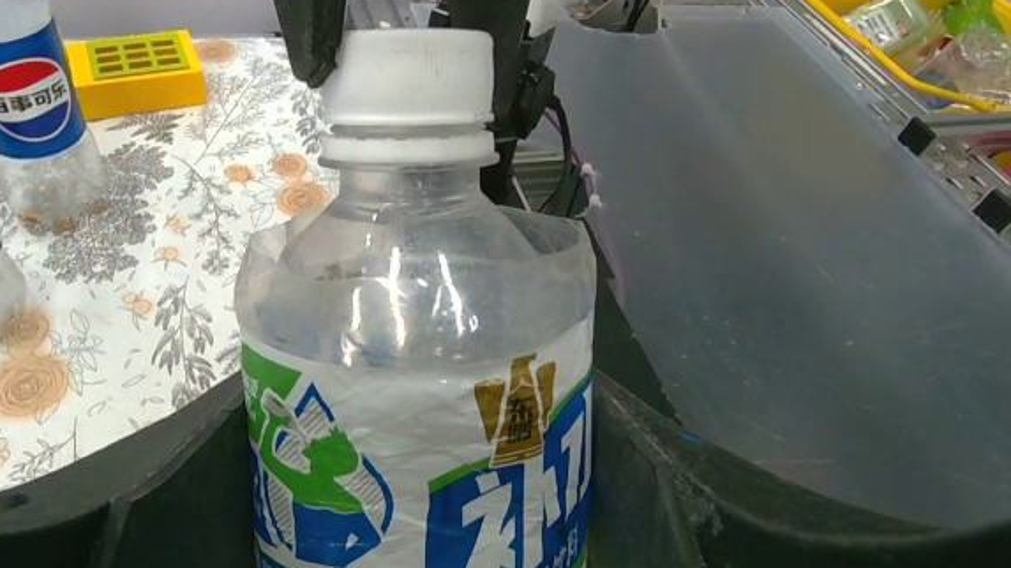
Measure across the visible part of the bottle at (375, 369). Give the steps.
True size ≈ 5.7 cm
Endpoints: (244, 369), (590, 369)
Size in the image = 590 − 244 = 346 px
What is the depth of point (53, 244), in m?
0.457
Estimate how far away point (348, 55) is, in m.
0.110
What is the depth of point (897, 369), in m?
0.480
